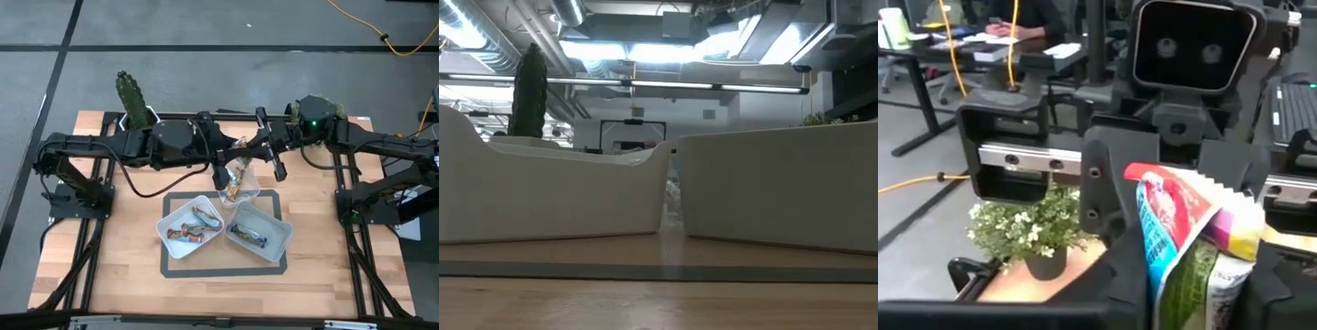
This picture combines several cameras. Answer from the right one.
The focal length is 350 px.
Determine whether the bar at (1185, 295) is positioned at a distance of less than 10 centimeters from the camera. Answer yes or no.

Yes

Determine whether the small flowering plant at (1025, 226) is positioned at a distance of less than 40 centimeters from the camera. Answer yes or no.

No

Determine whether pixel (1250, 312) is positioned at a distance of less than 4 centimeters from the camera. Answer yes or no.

No

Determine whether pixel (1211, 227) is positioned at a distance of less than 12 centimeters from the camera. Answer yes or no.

Yes

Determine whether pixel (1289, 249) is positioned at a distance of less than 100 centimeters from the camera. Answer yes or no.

Yes

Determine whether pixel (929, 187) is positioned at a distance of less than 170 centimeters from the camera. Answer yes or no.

No

